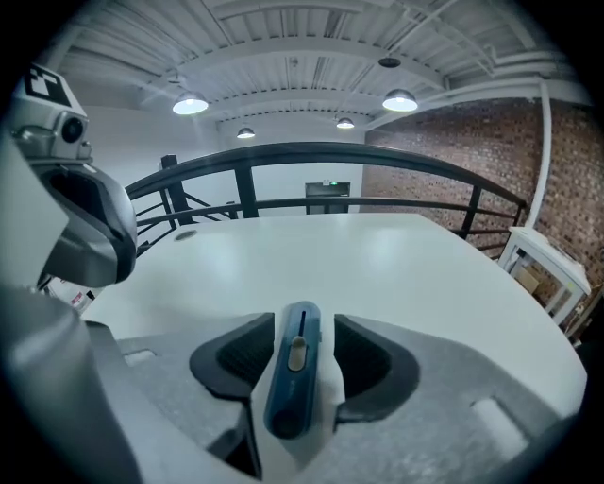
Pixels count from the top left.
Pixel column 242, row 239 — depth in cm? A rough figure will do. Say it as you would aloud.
twenty-seven centimetres
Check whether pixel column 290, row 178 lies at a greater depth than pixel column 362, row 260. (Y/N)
Y
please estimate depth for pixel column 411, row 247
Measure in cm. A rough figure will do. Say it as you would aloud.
twenty-three centimetres
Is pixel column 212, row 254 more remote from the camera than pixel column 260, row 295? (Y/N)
Y
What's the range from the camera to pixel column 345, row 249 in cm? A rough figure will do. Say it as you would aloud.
twenty-three centimetres
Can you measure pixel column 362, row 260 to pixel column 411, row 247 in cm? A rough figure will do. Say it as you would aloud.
twelve centimetres
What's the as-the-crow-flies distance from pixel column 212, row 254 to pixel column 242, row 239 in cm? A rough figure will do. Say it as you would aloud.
six centimetres
